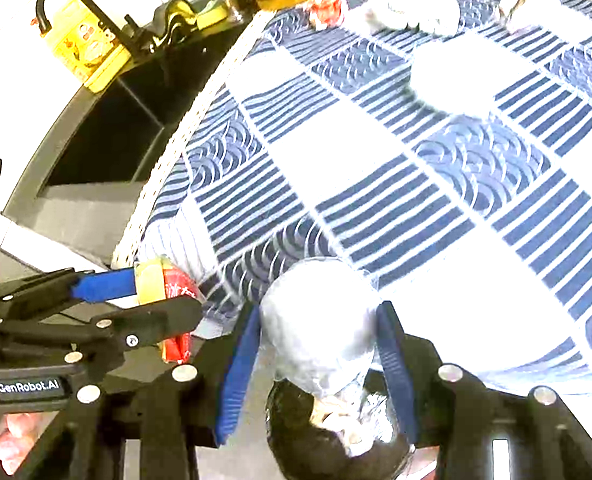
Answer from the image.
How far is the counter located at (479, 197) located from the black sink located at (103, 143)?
715 millimetres
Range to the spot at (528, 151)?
163 millimetres
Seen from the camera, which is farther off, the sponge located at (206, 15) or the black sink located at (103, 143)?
The black sink
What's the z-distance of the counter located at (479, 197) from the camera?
166 millimetres
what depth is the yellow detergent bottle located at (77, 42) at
498 millimetres
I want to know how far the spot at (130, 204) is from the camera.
309 millimetres
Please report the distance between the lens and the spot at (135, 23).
543 millimetres
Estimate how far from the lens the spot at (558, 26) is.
193 millimetres
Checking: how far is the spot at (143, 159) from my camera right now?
702 millimetres
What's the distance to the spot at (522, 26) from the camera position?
196 millimetres
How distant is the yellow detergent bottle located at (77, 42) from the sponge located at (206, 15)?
323 millimetres
